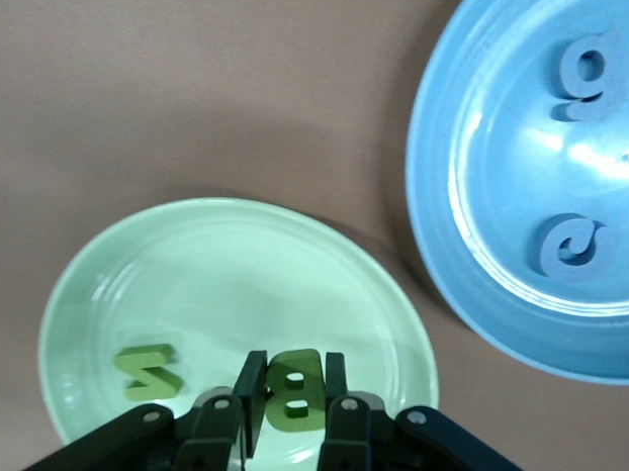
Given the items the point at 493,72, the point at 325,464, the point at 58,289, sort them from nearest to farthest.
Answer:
1. the point at 325,464
2. the point at 493,72
3. the point at 58,289

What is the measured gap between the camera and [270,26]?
0.17 meters

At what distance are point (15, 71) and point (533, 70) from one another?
0.777ft

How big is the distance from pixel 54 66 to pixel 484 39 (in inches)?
7.63

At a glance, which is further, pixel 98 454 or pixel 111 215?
pixel 111 215

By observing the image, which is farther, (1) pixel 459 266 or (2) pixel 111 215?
(2) pixel 111 215

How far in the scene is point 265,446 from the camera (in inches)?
8.85

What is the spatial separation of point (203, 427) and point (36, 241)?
0.17 metres

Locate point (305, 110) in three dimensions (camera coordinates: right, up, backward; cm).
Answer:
(-0.4, 5.8, -18.2)

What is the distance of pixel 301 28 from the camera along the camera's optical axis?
0.17 meters

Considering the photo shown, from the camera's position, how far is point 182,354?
0.703ft

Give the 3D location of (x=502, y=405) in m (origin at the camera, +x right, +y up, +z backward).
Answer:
(0.101, -0.092, -0.208)

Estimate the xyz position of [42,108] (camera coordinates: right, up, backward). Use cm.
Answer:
(-13.4, 6.2, -19.4)

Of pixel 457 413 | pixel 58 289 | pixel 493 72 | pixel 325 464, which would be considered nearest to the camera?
pixel 325 464

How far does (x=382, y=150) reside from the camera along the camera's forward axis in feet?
0.60

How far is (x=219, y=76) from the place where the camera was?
0.18 meters

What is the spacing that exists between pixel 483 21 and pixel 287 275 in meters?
0.14

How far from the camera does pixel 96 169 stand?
0.651ft

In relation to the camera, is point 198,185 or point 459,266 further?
point 198,185

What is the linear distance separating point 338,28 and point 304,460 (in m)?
0.23

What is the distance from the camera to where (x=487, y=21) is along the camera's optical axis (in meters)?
0.15

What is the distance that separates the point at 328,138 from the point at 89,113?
11.7 cm

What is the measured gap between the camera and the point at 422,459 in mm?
101
